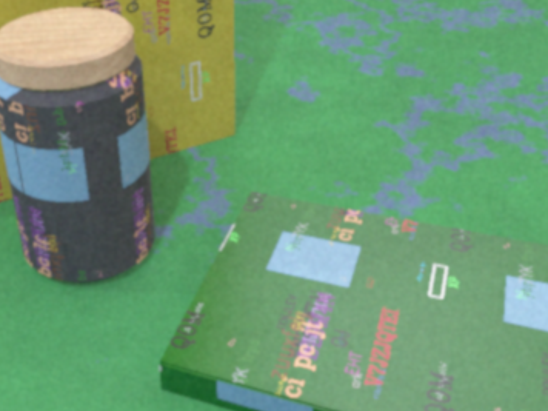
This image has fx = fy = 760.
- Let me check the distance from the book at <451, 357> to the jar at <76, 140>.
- 0.182 m
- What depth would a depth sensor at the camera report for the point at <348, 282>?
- 0.369 m
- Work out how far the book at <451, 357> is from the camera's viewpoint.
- 0.334 m
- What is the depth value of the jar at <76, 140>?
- 0.330 m
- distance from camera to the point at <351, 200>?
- 0.451 m
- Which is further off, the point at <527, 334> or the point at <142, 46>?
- the point at <142, 46>
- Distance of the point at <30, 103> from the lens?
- 0.320 m
